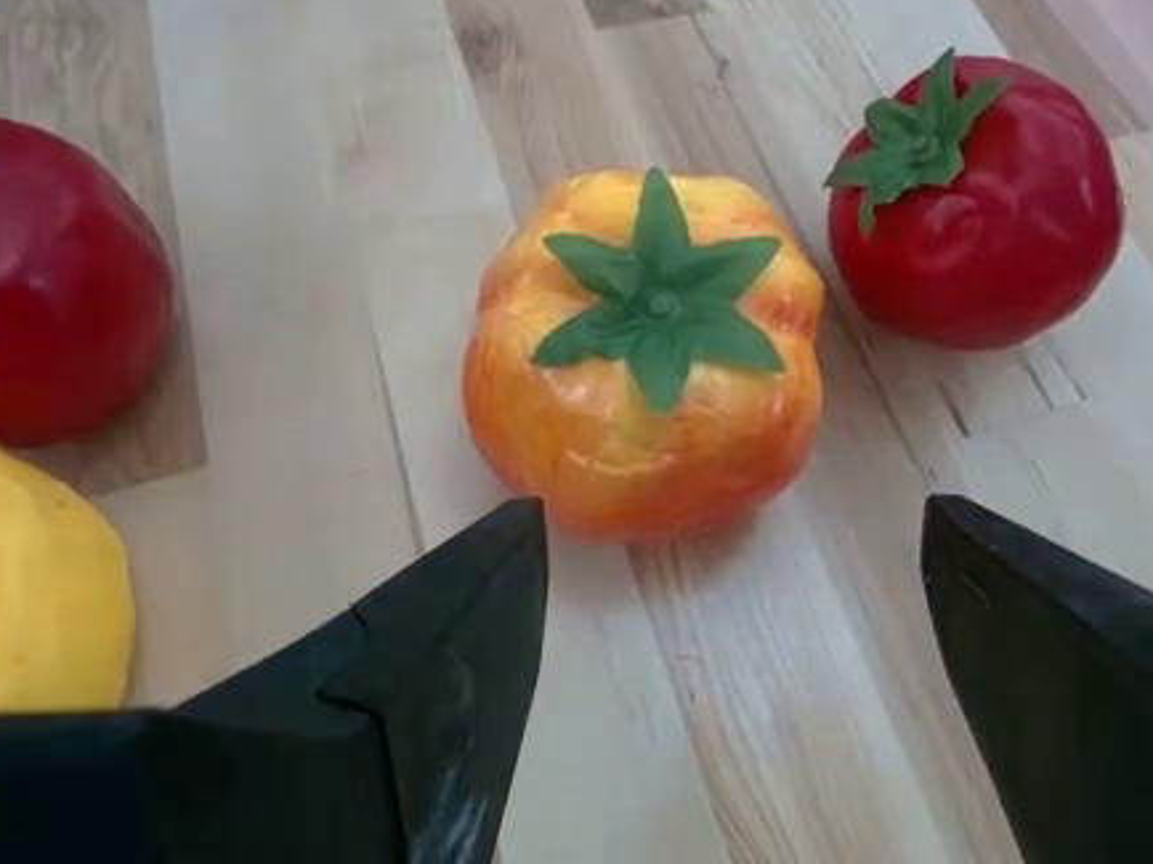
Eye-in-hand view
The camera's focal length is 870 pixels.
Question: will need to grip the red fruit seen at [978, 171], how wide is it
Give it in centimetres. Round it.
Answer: 7 cm or so.

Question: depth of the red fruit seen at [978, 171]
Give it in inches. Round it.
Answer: 7 in.

